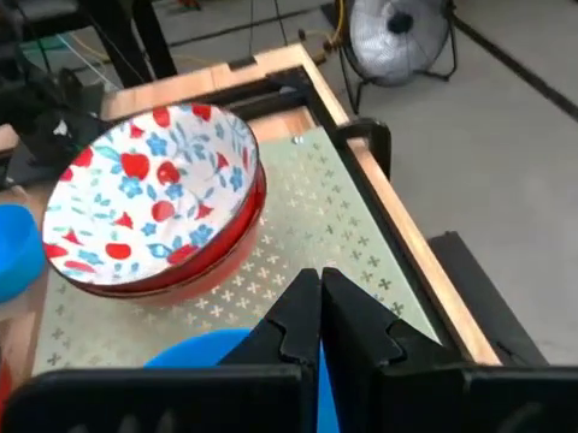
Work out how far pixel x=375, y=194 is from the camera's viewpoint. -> Around 432 mm
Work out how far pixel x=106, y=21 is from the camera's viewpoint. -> Around 869 mm
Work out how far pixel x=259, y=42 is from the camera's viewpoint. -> Around 2658 mm
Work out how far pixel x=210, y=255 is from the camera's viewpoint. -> Around 178 mm
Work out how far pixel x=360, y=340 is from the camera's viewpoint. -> Around 66 mm
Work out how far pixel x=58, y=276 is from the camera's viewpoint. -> Around 258 mm
